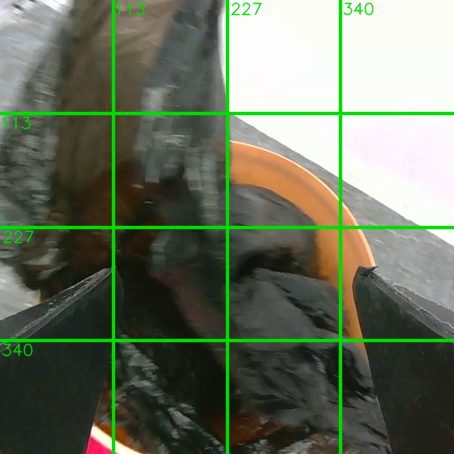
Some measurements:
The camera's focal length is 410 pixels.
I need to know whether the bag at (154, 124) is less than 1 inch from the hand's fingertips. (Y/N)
N.
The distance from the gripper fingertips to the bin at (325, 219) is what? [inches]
8.1
